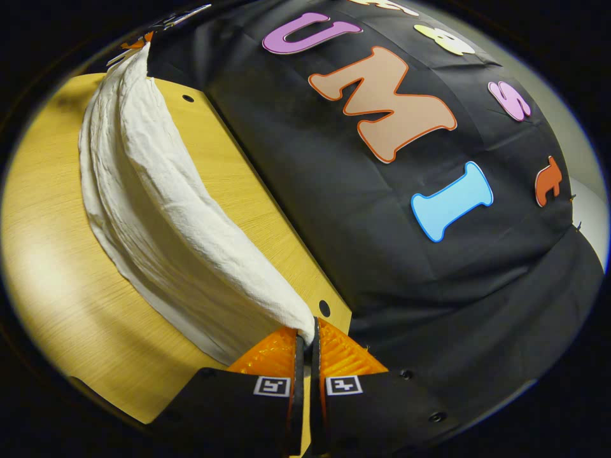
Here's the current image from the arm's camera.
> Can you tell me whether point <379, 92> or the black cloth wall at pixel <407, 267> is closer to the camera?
Point <379, 92> is nearer.
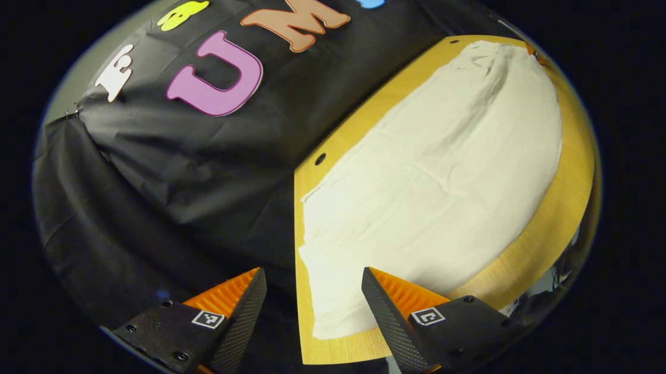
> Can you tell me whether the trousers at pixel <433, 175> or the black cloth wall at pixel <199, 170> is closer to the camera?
The trousers is nearer.
